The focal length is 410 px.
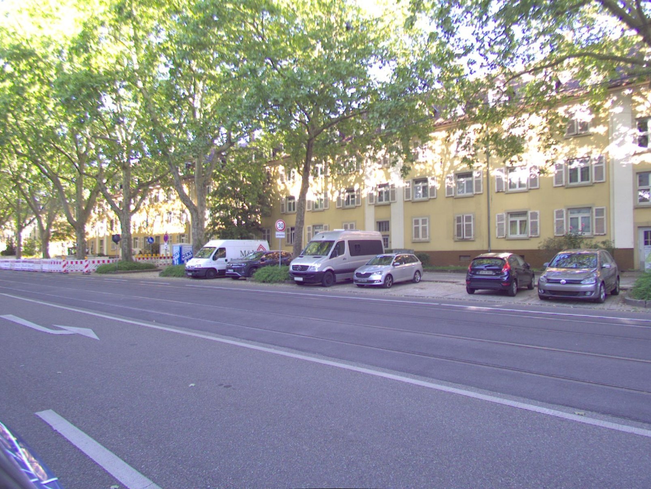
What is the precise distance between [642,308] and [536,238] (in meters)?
14.8

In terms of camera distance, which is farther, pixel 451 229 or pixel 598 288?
pixel 451 229

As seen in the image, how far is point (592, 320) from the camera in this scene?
8.12 metres

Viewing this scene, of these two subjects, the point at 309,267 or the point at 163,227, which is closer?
the point at 309,267

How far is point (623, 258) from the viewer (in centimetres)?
2173

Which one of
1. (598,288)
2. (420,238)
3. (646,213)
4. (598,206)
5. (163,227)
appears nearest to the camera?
(598,288)

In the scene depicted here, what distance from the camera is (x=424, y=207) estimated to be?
97.7ft

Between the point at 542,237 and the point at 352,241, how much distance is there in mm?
12909

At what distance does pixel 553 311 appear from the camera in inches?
378

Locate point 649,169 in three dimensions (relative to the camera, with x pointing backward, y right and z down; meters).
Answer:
(-21.13, 17.36, -3.87)

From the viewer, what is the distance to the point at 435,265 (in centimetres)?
2914

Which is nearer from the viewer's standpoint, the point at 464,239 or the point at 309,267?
the point at 309,267

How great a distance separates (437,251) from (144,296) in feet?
67.5

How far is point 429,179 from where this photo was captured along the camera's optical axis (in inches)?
1163

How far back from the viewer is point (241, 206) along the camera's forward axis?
134 ft

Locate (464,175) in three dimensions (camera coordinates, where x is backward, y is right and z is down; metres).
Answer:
(-28.28, 9.83, -4.71)

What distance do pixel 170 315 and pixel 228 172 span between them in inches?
1224

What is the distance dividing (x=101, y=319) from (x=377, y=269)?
10853mm

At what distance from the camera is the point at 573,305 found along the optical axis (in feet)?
38.2

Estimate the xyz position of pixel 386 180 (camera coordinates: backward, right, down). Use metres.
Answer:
(-31.87, 4.86, -4.92)

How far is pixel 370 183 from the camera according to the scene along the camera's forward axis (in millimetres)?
32861

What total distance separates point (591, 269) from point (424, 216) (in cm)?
1812

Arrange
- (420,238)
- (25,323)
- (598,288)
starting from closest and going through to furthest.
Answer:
(25,323) < (598,288) < (420,238)
